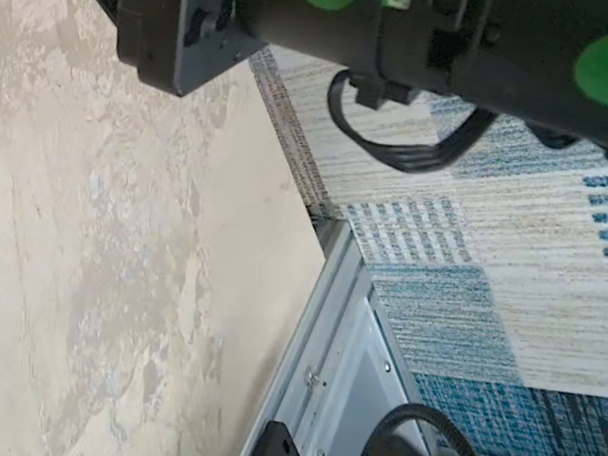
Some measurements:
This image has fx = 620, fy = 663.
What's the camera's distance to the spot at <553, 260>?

60.0 cm.

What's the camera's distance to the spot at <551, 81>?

14.3 cm.

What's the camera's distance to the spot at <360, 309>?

64.7 cm.

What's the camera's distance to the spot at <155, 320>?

38.1 cm.

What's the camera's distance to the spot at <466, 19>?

14.3 cm.

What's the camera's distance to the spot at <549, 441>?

72.6 cm.

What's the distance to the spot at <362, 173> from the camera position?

61.0 cm.

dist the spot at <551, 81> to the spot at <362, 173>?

46.7 cm.

